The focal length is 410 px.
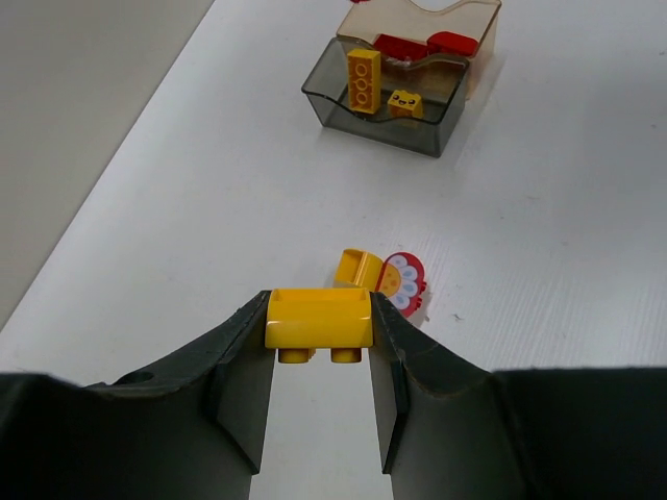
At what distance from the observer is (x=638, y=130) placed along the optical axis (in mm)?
392

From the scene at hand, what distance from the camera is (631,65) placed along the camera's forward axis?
0.418m

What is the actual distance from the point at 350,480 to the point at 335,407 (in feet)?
0.201

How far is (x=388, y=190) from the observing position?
0.442 meters

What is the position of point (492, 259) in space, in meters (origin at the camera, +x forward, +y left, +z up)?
(0.385, -0.148, -0.004)

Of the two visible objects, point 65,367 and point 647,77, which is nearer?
point 647,77

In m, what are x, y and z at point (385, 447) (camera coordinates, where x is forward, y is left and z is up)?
(0.092, -0.011, -0.043)

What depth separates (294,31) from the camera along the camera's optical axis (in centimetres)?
57.1

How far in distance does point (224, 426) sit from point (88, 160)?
58.6 centimetres

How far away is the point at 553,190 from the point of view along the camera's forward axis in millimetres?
393

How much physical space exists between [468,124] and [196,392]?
17.56 inches

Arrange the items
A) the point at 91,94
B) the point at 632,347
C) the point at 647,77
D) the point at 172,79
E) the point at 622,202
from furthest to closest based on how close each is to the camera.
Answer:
the point at 172,79, the point at 91,94, the point at 647,77, the point at 622,202, the point at 632,347

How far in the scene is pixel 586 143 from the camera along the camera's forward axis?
0.402 metres

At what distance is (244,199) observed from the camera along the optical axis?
0.488 m

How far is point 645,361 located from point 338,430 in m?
0.261

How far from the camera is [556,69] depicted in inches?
17.34

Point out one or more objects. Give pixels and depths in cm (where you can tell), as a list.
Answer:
- clear tan box (487, 43)
- yellow brick (318, 318): 12.1 cm
- dark grey box (417, 129): 40.4 cm
